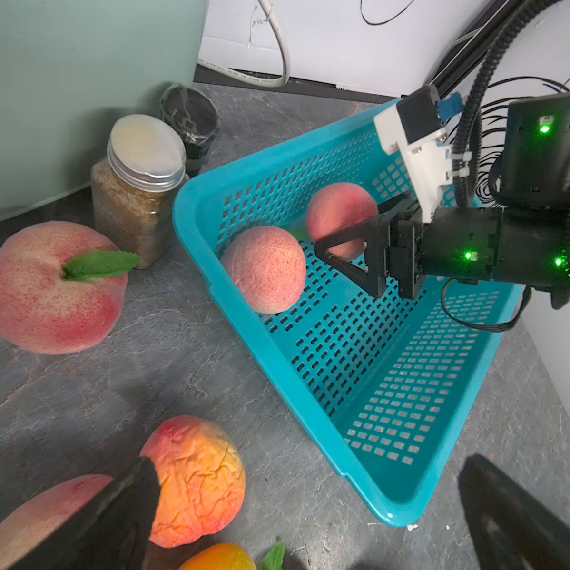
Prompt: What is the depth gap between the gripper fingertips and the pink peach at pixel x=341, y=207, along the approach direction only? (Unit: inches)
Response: 9.1 in

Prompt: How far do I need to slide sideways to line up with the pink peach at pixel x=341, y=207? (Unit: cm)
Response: 3.1 cm to the right

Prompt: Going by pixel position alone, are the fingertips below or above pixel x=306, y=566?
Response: above

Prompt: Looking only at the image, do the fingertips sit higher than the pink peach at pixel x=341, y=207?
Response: no

